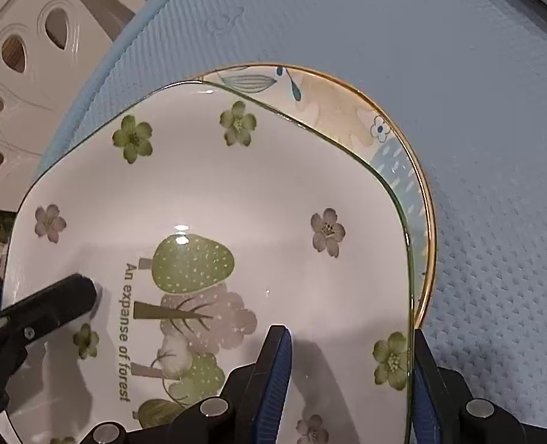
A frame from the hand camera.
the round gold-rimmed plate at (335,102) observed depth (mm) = 151
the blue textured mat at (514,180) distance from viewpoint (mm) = 152
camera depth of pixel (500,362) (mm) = 128
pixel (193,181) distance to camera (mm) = 161
